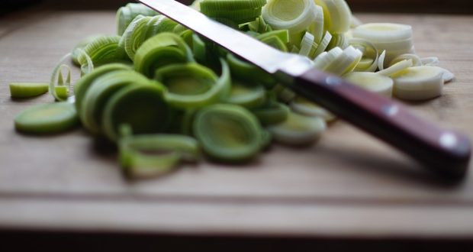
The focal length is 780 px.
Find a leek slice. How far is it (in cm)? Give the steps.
Location: (156, 153)
Opposite edges: (119, 158), (199, 148)
Size in the image = √((199 - 119)² + (158 - 148)²) = 81 px
True size ≈ 4.0 cm
Depth = focal length × true size / size in the image = 780 × 4.0 / 81 = 38.5 cm
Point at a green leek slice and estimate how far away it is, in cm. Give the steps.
Location: (194, 85)
Opposite edges: (155, 78), (230, 86)
Size in the image = √((230 - 155)² + (86 - 78)²) = 75 px
True size ≈ 4.0 cm
Depth = focal length × true size / size in the image = 780 × 4.0 / 75 = 41.6 cm
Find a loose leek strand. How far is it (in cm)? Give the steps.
Location: (27, 89)
Opposite edges: (10, 90), (48, 88)
Size in the image = √((48 - 10)² + (90 - 88)²) = 38 px
True size ≈ 2.2 cm
Depth = focal length × true size / size in the image = 780 × 2.2 / 38 = 45.2 cm
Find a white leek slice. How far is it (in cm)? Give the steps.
Location: (383, 32)
Opposite edges: (353, 31), (412, 32)
Size in the image = √((412 - 353)² + (32 - 31)²) = 59 px
True size ≈ 3.8 cm
Depth = focal length × true size / size in the image = 780 × 3.8 / 59 = 50.2 cm
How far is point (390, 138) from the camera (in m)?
0.37
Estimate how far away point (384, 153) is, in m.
0.39
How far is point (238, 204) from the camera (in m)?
0.36
